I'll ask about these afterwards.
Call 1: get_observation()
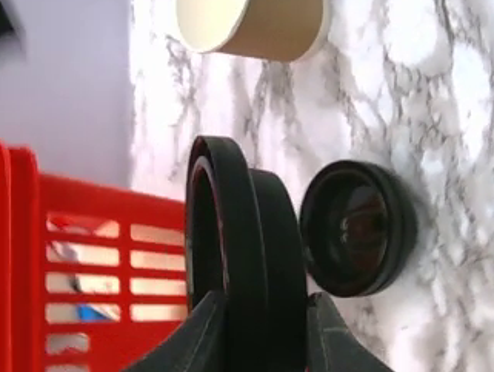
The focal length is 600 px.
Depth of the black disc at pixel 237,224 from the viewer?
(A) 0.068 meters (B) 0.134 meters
(B) 0.134 meters
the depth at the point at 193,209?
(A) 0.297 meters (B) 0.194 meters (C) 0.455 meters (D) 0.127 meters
(B) 0.194 meters
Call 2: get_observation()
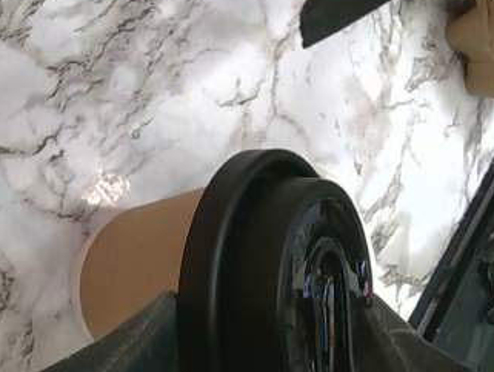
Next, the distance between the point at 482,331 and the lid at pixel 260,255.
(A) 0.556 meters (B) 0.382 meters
(B) 0.382 meters
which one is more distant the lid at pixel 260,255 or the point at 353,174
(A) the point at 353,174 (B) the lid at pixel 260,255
(A) the point at 353,174
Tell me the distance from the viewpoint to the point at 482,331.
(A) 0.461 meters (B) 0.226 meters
(A) 0.461 meters
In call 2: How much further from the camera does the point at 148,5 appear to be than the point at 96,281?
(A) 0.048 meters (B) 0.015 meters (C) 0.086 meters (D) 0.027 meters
(A) 0.048 meters
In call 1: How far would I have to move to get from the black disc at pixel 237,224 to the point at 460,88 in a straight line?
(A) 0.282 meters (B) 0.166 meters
(A) 0.282 meters
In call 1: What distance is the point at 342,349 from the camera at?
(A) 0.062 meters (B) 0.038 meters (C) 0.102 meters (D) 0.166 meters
(C) 0.102 meters
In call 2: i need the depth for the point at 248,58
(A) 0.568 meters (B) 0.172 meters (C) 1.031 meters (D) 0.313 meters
(D) 0.313 meters
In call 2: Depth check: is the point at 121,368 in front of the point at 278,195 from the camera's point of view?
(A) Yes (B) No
(A) Yes
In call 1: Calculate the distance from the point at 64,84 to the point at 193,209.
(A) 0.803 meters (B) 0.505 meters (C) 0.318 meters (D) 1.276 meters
(B) 0.505 meters
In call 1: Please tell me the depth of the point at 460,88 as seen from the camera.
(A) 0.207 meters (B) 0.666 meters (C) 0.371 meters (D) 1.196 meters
(C) 0.371 meters
